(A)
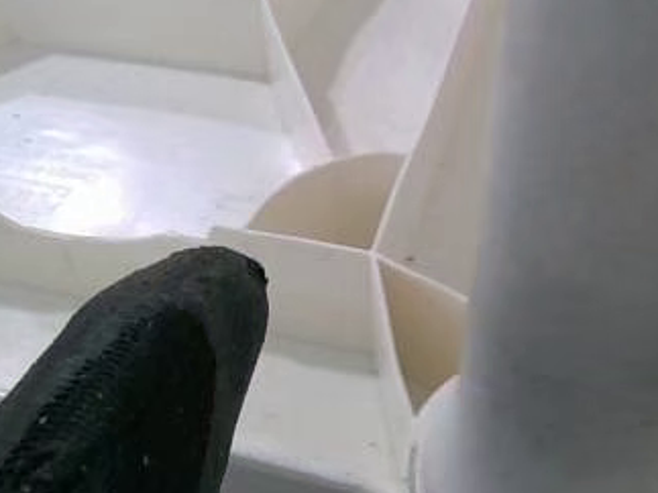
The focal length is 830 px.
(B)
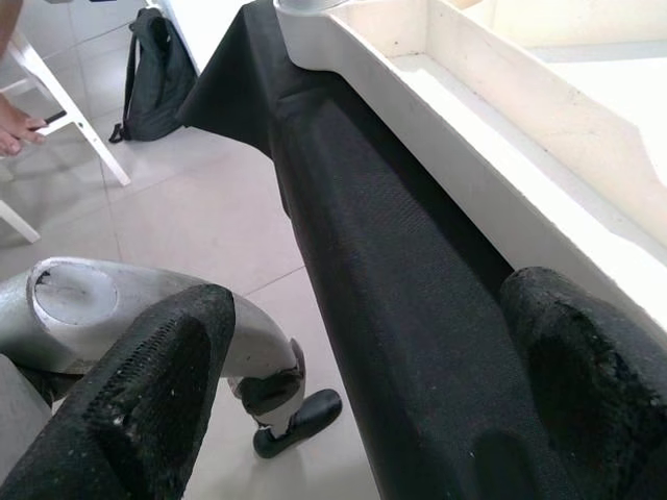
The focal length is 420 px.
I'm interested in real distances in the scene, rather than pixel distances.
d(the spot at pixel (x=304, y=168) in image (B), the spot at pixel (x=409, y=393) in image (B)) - 14.2 cm.
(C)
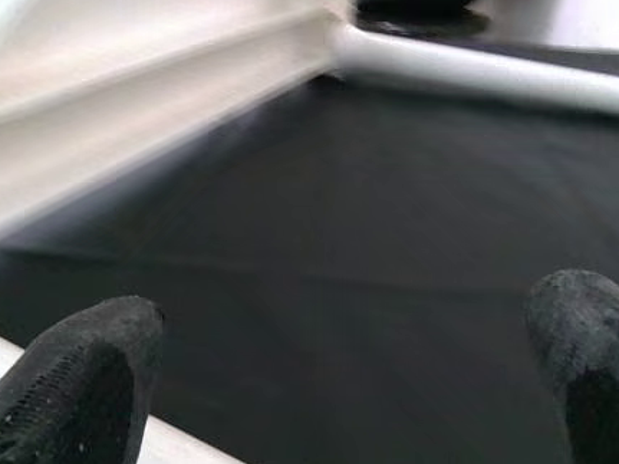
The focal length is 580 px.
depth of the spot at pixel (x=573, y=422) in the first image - 9.5 cm.
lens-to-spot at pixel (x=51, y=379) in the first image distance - 7.3 cm.
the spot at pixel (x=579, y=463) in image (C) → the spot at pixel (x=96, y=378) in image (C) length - 6.9 cm.
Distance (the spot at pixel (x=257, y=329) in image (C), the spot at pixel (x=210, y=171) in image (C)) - 18.8 cm.
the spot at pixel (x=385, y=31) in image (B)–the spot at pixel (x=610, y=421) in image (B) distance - 26.2 cm.
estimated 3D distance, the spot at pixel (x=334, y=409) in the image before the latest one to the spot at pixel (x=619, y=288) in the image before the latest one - 82.9 cm.
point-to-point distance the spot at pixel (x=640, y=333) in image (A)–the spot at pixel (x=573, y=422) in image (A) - 1.6 cm.
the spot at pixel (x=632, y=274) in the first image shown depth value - 7.9 cm.
